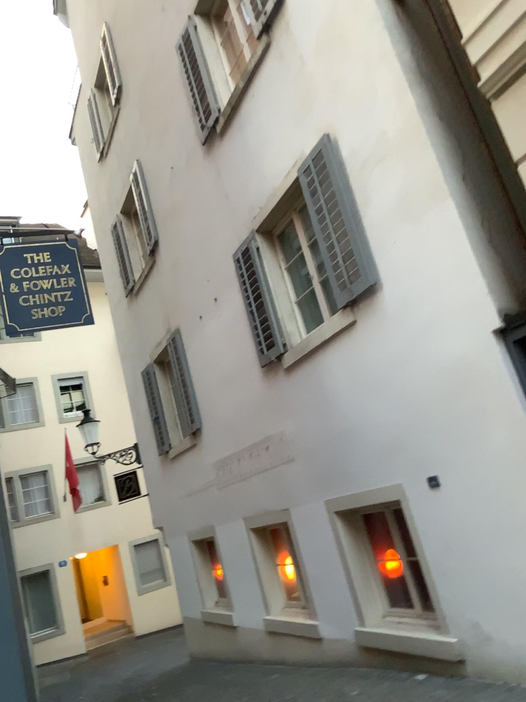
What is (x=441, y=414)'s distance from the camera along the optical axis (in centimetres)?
416

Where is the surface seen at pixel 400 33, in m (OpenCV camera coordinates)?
(1.03, -2.32, 4.33)

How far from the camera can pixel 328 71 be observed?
4.81 meters

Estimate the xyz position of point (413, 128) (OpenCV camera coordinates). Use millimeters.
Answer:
(1073, -1514, 4098)

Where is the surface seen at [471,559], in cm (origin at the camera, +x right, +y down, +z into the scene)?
(146, 150, 405)

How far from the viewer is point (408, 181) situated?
165 inches

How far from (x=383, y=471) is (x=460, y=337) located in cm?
142

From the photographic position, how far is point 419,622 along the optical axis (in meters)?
4.73

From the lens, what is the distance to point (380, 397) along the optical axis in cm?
470

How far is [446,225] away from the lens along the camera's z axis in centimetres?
393

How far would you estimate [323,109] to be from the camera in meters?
4.92

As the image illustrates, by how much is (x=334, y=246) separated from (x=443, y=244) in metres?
1.17

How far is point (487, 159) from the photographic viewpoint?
4.09 metres

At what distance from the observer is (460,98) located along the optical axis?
433cm

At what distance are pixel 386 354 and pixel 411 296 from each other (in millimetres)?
537

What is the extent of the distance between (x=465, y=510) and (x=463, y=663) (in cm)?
117
